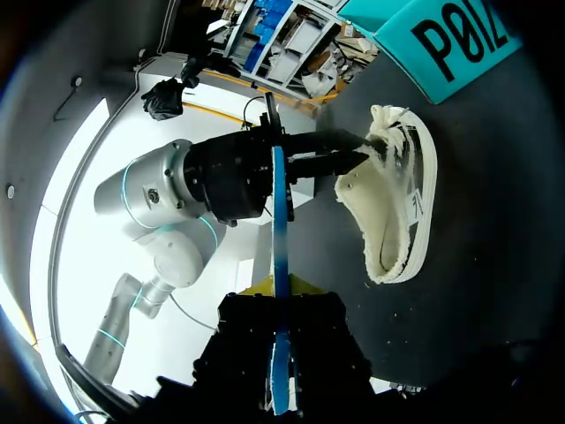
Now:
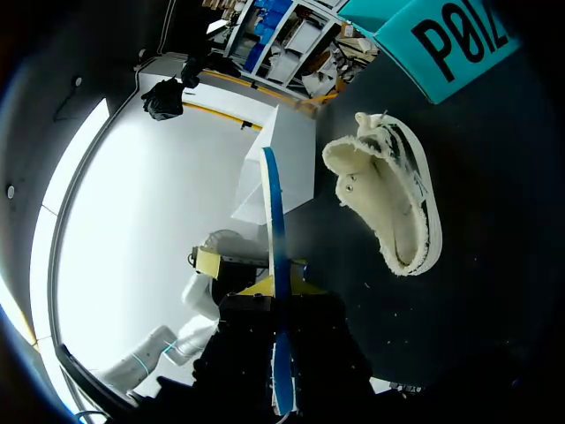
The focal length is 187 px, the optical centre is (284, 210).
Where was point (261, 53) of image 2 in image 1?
[261, 53]
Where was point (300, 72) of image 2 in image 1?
[300, 72]
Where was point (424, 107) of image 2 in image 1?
[423, 107]
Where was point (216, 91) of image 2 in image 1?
[216, 91]
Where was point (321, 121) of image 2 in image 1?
[321, 121]
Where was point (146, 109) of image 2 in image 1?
[146, 109]
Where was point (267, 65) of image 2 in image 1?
[267, 65]
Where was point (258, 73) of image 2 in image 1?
[258, 73]
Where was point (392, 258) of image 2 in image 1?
moved
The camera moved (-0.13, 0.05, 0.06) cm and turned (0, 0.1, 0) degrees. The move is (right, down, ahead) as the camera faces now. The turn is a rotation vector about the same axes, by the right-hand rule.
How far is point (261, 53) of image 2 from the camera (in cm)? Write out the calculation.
Match in image 1: (261, 53)
Lens distortion: too large to triangulate
Depth by eye ~ 157.3 cm
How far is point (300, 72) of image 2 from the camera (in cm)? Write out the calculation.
Match in image 1: (300, 72)
Lens distortion: too large to triangulate
Depth by eye ~ 205.8 cm
